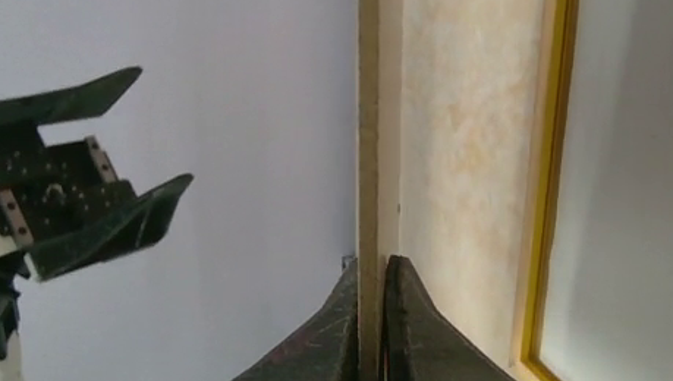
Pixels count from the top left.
Measured in 3D, the distance from the spot at pixel (521, 270) to the spot at pixel (128, 104) is 60.9 cm.
Measured from the camera, the farther of the spot at pixel (128, 104) and the spot at pixel (60, 255) is the spot at pixel (128, 104).
Judging by eye, the spot at pixel (461, 98) is 55.9 cm from the camera.
Judging by eye, the spot at pixel (159, 320) is 93.2 cm from the camera.
The spot at pixel (535, 154) has a depth from the camera of 42.9 cm.
